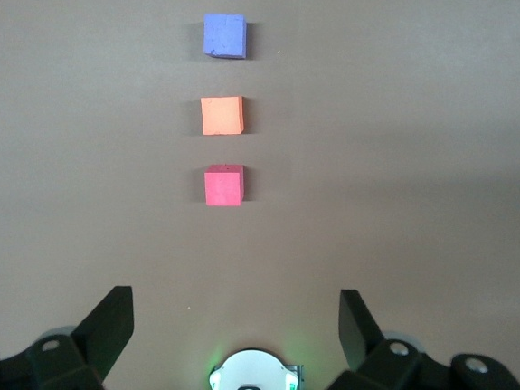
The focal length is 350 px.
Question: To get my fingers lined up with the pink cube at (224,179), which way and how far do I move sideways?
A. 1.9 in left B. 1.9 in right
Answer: A.

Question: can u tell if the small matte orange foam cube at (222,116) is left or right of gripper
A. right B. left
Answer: B.

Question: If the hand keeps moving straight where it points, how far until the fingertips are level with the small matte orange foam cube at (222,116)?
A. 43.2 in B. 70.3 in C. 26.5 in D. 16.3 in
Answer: D.

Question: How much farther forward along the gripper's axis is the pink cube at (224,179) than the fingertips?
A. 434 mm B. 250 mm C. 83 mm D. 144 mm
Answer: A.

